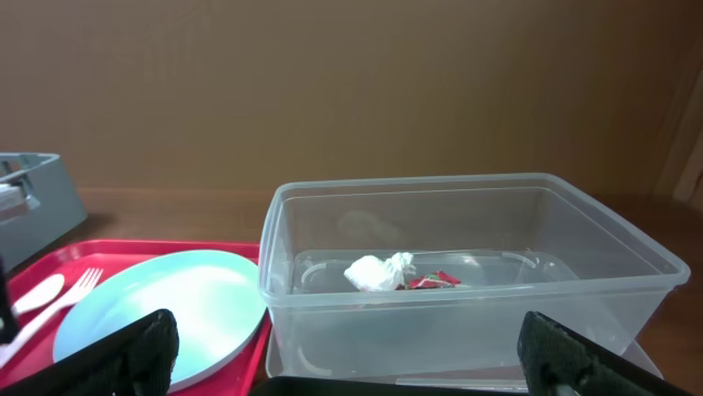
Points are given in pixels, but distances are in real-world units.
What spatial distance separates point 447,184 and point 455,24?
0.856 ft

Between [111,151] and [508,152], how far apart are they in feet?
2.23

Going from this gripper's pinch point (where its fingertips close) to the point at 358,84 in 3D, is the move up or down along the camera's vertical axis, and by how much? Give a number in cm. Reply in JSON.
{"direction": "up", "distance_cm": 20.8}

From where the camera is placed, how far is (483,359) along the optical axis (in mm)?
283

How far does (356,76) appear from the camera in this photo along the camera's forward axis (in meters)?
0.54

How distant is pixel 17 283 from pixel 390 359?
15.98 inches

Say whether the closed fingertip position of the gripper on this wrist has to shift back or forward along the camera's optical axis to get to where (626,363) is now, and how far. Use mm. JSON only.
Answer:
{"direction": "back", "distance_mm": 29}

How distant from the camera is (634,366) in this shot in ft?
0.21

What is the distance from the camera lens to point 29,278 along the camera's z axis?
39.3cm

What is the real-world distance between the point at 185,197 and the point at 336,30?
0.37m

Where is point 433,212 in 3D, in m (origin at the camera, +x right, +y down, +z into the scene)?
(0.097, 0.019, 0.408)

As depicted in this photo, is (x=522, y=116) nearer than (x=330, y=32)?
No

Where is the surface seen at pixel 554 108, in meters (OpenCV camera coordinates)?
(0.320, -0.137, 0.549)

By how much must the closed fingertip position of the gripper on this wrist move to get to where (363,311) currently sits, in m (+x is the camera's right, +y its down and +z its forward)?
(0.010, 0.043, 0.145)

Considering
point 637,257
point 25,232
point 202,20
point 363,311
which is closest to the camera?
point 363,311

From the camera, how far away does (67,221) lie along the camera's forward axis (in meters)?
0.50

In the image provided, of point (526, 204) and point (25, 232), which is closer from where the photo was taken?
point (526, 204)

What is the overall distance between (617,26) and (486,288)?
1.603ft

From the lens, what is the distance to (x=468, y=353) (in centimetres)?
27.7

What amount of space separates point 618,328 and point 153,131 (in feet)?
2.19

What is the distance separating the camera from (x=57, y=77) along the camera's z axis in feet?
1.87

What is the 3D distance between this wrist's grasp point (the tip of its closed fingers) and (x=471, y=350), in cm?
22.1

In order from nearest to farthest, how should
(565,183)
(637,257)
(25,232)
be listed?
(637,257) → (565,183) → (25,232)

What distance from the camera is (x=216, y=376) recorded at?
0.942 ft

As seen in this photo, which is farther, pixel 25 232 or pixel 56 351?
pixel 25 232

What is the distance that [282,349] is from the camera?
268 millimetres

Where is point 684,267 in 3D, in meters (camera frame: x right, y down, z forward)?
(0.238, 0.050, 0.250)
